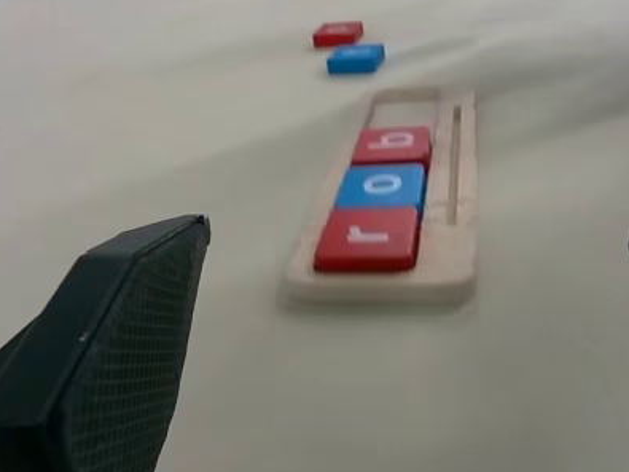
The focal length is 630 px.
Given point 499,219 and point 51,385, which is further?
point 499,219

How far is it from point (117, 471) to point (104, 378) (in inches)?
0.43

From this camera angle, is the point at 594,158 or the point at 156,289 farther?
the point at 594,158

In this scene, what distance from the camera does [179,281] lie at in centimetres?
9.2

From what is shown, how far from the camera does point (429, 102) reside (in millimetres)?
307

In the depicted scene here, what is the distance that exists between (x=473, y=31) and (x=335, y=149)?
0.177 m

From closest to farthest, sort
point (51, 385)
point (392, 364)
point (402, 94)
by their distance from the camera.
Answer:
point (51, 385) < point (392, 364) < point (402, 94)

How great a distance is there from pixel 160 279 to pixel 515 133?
22.4cm

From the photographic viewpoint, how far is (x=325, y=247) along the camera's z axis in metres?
0.203

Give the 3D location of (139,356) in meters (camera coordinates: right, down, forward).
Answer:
(-0.020, 0.014, 0.076)

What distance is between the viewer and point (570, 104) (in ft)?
0.943

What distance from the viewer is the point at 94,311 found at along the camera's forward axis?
7.0 cm

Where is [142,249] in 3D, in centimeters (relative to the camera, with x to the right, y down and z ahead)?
(-2.1, 0.2, 8.1)

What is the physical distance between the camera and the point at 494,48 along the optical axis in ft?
1.211

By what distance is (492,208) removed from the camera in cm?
22.5

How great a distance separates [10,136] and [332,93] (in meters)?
0.183

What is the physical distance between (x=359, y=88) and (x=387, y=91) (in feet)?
0.104

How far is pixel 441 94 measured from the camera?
0.308 metres

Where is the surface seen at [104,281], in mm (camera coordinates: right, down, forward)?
(-24, 5, 74)

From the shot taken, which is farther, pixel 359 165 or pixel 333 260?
pixel 359 165

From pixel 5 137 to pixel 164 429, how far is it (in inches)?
12.80

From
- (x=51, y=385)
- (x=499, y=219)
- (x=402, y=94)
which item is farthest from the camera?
(x=402, y=94)

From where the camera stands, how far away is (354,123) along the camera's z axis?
0.300 metres
